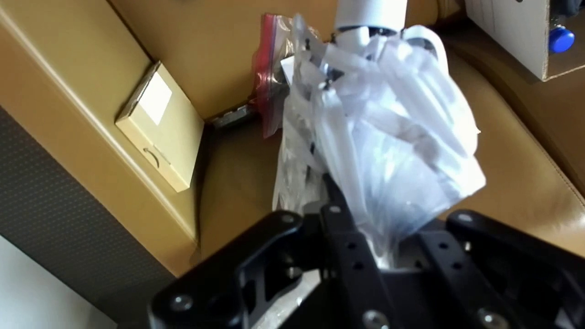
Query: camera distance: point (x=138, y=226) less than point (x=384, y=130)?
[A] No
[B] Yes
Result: [A]
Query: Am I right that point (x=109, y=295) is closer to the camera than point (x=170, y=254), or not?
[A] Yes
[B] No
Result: [B]
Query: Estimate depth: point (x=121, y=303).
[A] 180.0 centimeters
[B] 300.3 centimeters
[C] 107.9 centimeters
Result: [A]
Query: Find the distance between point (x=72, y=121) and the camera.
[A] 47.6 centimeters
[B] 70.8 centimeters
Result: [A]
